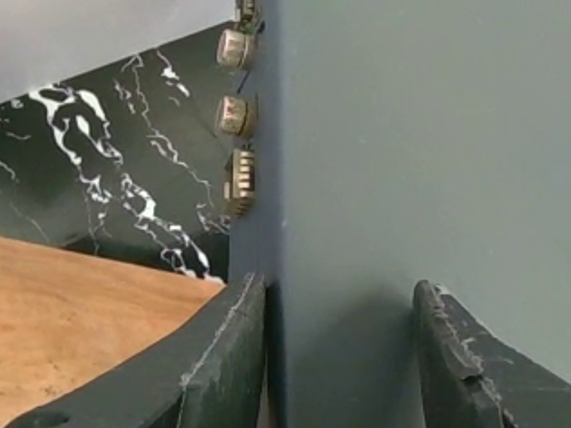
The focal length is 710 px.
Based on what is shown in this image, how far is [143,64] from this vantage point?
0.524 meters

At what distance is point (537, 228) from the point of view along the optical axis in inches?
6.93

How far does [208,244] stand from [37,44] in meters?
0.167

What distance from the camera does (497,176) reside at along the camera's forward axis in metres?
0.179

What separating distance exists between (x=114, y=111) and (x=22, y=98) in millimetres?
59

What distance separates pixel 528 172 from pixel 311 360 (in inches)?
3.39

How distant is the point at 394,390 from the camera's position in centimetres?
14.1

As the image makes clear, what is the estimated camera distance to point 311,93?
168 millimetres

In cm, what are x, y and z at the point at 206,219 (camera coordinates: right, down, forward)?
(-5.4, 0.4, 49.7)

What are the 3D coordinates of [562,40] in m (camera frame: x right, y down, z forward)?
(0.089, -0.056, 0.218)

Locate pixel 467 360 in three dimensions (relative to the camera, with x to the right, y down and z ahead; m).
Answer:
(0.025, 0.020, 0.097)

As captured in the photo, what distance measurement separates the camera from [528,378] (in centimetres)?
9.0

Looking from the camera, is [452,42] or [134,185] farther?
[134,185]

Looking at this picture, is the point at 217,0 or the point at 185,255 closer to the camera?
the point at 185,255

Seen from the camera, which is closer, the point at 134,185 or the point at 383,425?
the point at 383,425

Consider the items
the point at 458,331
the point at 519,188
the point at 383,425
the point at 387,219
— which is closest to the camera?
the point at 458,331

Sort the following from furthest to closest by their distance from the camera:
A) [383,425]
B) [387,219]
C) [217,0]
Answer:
1. [217,0]
2. [387,219]
3. [383,425]

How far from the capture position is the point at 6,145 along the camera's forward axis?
46.2 centimetres

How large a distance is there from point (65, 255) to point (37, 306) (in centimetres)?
3.4

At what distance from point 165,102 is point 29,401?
0.742 feet

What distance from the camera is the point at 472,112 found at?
7.30 inches

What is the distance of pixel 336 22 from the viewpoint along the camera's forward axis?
18.1 cm

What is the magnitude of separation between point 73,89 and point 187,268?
146 mm
